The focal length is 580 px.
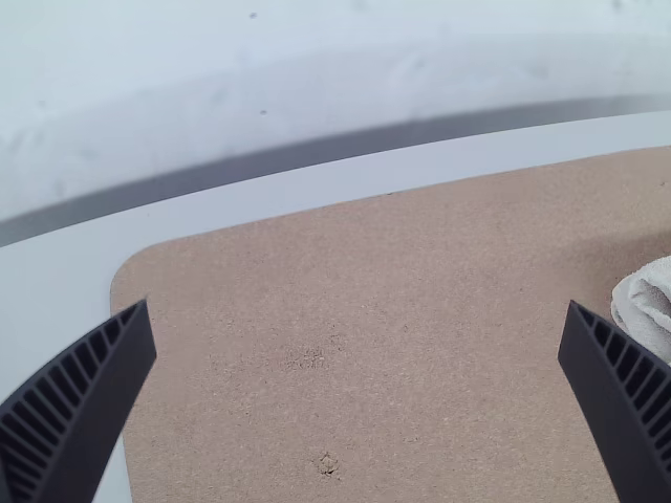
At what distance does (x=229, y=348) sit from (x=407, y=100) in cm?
50.4

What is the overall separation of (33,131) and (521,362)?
61.7 cm

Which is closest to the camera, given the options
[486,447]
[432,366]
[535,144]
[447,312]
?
[486,447]

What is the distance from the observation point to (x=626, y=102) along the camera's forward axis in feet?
2.83

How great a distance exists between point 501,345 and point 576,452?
87mm

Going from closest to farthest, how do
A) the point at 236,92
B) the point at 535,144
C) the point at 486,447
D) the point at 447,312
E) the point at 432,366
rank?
the point at 486,447, the point at 432,366, the point at 447,312, the point at 535,144, the point at 236,92

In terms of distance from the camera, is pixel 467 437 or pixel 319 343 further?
pixel 319 343

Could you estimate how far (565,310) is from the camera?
1.221 ft

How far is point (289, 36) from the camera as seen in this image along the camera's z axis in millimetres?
622

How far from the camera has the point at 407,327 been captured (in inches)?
14.31

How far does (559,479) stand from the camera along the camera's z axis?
0.989ft

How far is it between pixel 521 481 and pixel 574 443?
4.2cm

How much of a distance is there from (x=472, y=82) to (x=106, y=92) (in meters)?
0.48

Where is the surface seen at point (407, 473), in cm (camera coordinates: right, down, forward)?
(2.6, 11.9, 30.6)

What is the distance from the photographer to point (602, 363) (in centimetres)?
10.8

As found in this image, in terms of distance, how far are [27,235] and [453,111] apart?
2.152ft

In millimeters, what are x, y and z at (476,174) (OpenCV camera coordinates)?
(91, -70, 450)

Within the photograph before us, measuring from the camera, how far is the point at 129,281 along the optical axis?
0.38 metres

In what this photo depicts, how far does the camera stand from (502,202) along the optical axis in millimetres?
430

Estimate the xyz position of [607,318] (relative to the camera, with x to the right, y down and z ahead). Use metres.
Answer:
(0.171, 0.039, 0.368)

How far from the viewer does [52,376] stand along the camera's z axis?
9.1 cm

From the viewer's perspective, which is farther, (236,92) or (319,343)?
(236,92)

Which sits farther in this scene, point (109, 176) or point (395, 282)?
point (109, 176)
